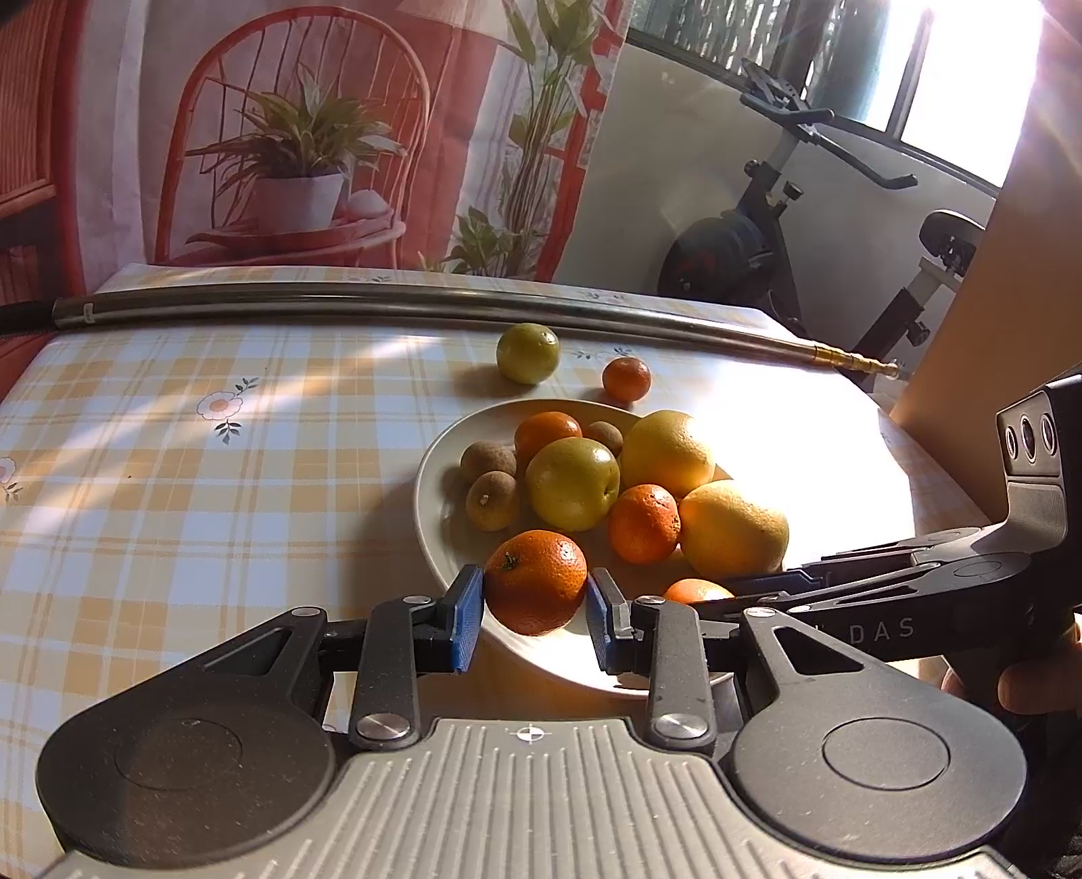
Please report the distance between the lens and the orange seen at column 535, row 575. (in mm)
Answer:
approx. 143 mm
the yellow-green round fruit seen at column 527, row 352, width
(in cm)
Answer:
approx. 4.5 cm
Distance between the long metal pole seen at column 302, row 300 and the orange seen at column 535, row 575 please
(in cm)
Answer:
approx. 33.6 cm
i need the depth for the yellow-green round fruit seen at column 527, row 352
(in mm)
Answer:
approx. 353 mm
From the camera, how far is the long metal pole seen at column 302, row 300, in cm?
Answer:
approx. 37.0 cm
